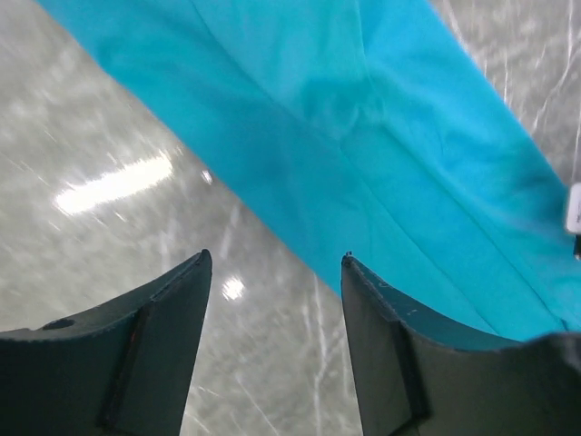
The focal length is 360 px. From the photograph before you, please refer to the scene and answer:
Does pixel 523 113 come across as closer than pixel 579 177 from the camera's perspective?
Yes

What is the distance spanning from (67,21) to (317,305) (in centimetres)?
28.6

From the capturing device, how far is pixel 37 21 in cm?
23.5

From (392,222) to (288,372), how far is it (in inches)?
6.54

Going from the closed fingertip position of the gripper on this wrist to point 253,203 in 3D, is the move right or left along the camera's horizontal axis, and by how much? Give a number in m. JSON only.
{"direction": "left", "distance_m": 0.023}

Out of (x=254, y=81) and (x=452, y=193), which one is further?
(x=452, y=193)

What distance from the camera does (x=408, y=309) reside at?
90 millimetres

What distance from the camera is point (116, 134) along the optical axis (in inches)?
10.13

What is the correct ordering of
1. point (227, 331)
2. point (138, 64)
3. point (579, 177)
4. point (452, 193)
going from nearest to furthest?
point (138, 64) → point (227, 331) → point (452, 193) → point (579, 177)

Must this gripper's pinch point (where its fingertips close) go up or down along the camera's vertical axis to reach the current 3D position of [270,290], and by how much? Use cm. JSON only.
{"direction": "down", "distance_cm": 4.2}

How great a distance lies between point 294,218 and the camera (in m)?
0.30

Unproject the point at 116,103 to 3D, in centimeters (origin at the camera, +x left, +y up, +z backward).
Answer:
(12.4, 8.4, -25.4)

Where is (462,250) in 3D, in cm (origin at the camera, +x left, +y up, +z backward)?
(-17.0, -2.9, -34.7)

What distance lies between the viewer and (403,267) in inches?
13.14

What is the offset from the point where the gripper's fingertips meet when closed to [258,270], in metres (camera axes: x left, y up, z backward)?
(0.020, -0.024, -0.151)

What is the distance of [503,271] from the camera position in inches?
14.32

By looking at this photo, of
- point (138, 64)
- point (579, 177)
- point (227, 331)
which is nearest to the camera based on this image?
point (138, 64)

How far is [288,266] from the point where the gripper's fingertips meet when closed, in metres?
0.16

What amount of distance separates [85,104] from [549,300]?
1.560ft

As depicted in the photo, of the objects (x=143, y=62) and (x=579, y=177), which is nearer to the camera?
(x=143, y=62)

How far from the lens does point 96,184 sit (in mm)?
259

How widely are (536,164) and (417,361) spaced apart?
377mm

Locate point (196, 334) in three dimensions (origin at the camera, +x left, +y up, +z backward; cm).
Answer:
(3.3, -4.1, -12.6)

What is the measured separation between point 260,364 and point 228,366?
1.10 inches

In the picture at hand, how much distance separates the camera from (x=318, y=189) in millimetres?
294

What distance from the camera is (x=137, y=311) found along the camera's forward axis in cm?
8.5

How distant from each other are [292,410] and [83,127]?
0.969ft
